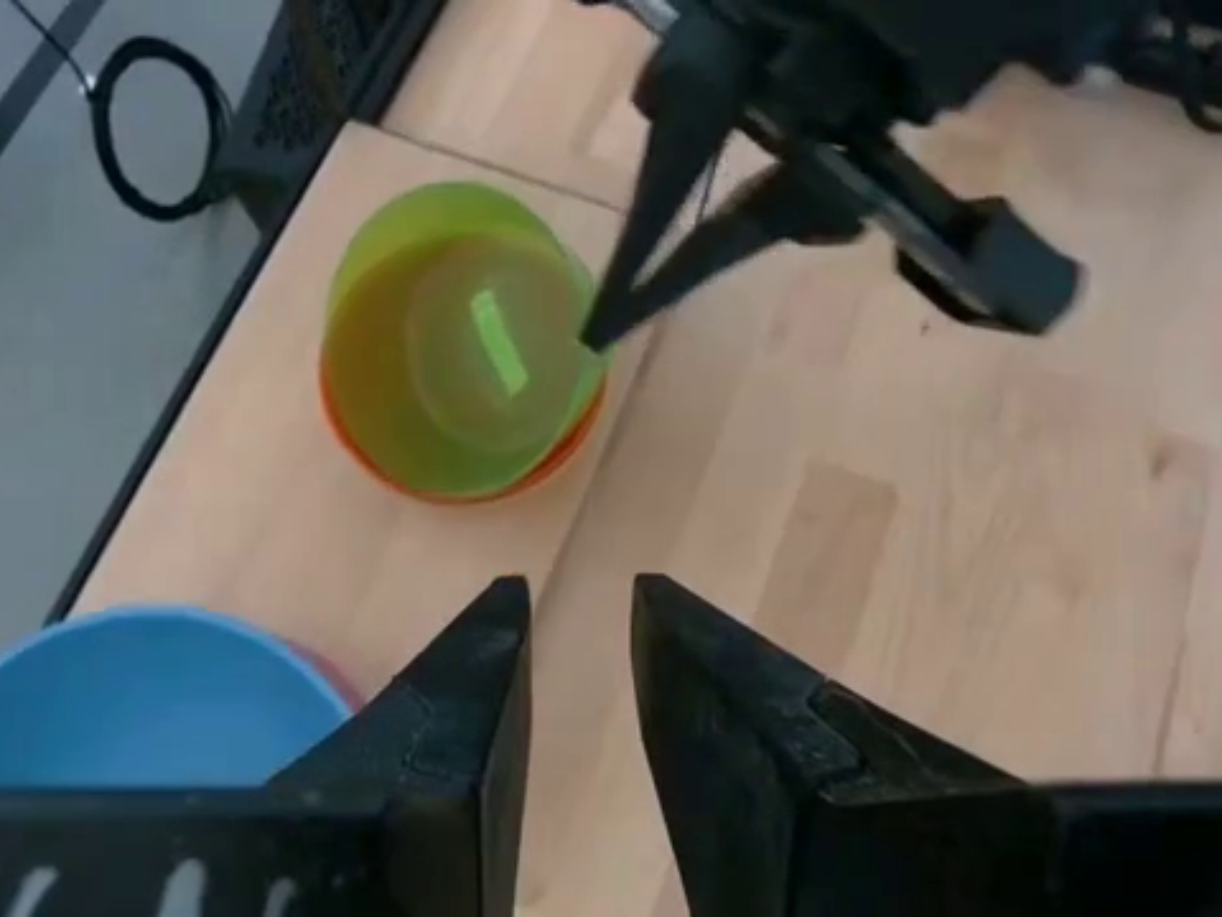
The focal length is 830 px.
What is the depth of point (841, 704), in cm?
6.9
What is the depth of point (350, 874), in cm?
3.5
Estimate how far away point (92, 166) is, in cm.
148.7
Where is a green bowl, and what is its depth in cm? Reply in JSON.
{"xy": [456, 345], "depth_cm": 35.5}
